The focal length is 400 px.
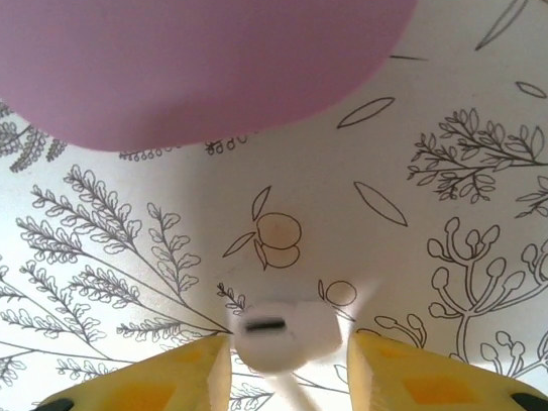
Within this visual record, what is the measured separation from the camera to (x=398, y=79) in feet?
0.225

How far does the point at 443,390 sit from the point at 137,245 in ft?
0.226

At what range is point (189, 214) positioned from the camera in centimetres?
8.5

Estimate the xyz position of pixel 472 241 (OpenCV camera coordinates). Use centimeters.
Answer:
(4.1, 0.7, 7.9)

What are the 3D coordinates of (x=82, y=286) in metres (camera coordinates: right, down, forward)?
(-0.047, 0.020, 0.096)

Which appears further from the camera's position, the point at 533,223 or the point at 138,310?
the point at 138,310

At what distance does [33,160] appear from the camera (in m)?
0.084

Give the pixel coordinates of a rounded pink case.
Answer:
(191,41)

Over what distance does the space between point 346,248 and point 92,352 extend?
2.90 inches

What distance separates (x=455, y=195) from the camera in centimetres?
7.6

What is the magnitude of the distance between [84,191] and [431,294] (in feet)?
0.258

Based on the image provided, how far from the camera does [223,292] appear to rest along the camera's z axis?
0.092 metres

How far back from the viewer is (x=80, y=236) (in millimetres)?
91

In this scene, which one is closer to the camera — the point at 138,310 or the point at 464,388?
the point at 464,388

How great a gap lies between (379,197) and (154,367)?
0.054 meters

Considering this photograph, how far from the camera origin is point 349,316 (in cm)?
9.0

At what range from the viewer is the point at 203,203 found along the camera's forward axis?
8.3 centimetres
